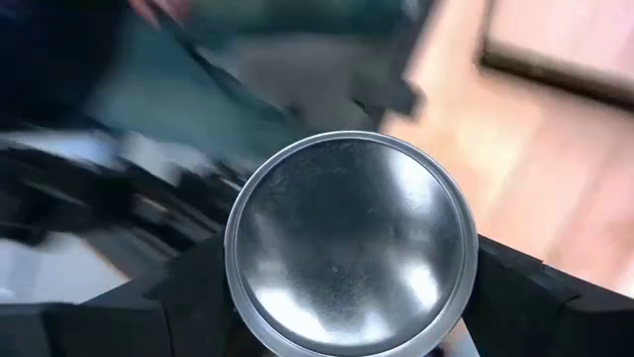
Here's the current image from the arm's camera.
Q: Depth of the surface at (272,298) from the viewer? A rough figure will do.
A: 8 centimetres
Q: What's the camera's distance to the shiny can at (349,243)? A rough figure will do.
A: 9 centimetres
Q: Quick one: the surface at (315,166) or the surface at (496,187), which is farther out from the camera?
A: the surface at (496,187)
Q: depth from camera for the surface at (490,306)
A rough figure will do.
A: 8 centimetres
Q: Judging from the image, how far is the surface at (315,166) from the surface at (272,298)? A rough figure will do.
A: 4 centimetres
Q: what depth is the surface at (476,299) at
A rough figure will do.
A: 9 centimetres
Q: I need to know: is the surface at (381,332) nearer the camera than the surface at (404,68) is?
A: yes
